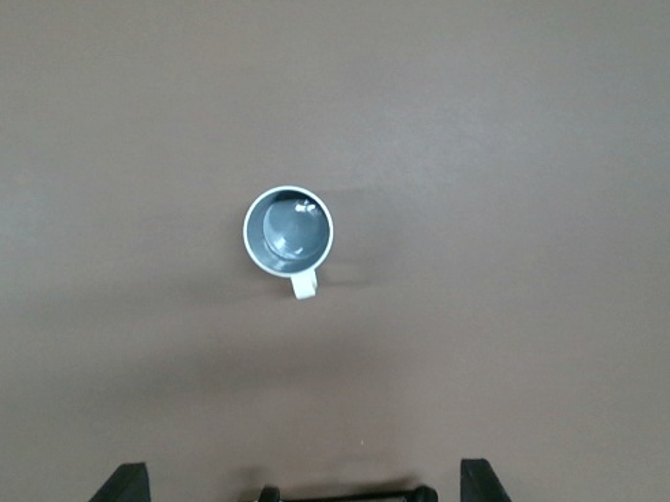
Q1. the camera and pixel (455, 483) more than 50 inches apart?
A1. No

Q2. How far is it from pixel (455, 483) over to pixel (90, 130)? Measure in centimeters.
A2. 57.3 centimeters

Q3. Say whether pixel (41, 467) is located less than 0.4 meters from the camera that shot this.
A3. No

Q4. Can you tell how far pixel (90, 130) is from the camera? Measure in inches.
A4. 22.8 inches

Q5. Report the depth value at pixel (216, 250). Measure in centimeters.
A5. 58.8 centimeters

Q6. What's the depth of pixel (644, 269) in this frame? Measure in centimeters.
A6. 57.7 centimeters

